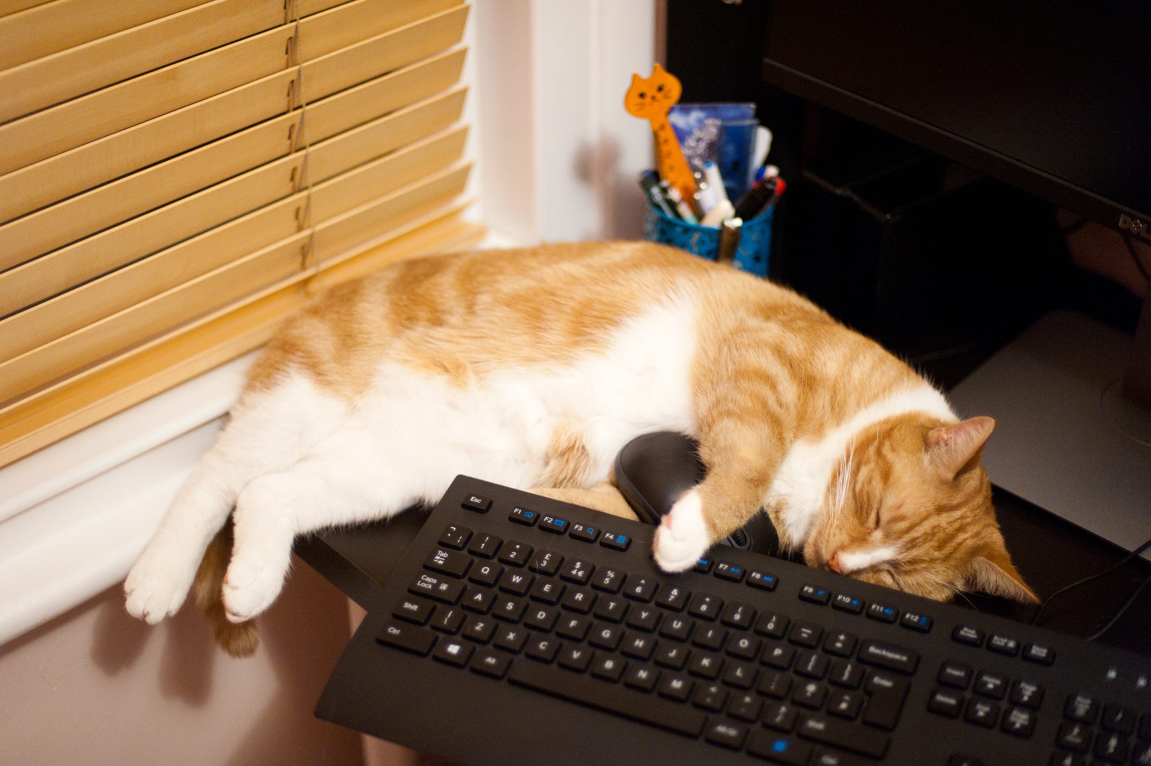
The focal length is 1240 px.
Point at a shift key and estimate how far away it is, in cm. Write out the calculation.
Pixel: (844, 735)
Endpoints: (799, 723), (887, 746)
Size in pixels = sqrt((887 - 799)**2 + (746 - 723)**2) = 91 px
Actual size ~ 4.2 cm
Distance from the camera = focal length * actual size / size in pixels = 1240 * 4.2 / 91 = 57.2 cm
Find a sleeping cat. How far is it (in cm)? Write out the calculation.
Pixel: (567, 423)
Endpoints: (221, 436), (988, 423)
Size in pixels = sqrt((988 - 221)**2 + (436 - 423)**2) = 767 px
Actual size ~ 49.1 cm
Distance from the camera = focal length * actual size / size in pixels = 1240 * 49.1 / 767 = 79.4 cm
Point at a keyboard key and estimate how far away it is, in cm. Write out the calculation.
Pixel: (607, 697)
Endpoints: (512, 669), (701, 725)
Size in pixels = sqrt((701 - 512)**2 + (725 - 669)**2) = 197 px
Actual size ~ 9.3 cm
Distance from the camera = focal length * actual size / size in pixels = 1240 * 9.3 / 197 = 58.5 cm
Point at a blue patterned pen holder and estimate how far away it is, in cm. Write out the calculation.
Pixel: (710, 238)
Endpoints: (644, 226), (770, 248)
Size in pixels = sqrt((770 - 644)**2 + (248 - 226)**2) = 128 px
Actual size ~ 9.2 cm
Distance from the camera = focal length * actual size / size in pixels = 1240 * 9.2 / 128 = 89.1 cm
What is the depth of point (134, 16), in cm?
68.9
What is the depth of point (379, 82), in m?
0.821
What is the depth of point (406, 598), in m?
0.630
